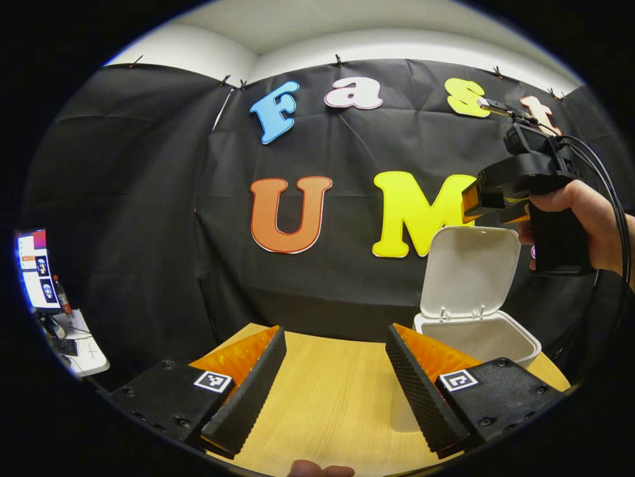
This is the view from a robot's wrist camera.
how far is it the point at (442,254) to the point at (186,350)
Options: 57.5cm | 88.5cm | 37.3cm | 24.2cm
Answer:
88.5cm
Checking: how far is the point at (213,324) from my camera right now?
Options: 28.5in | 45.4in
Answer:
28.5in
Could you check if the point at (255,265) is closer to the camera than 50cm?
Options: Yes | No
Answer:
No
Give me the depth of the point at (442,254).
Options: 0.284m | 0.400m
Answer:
0.284m
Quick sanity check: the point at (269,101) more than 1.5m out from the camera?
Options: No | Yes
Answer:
No
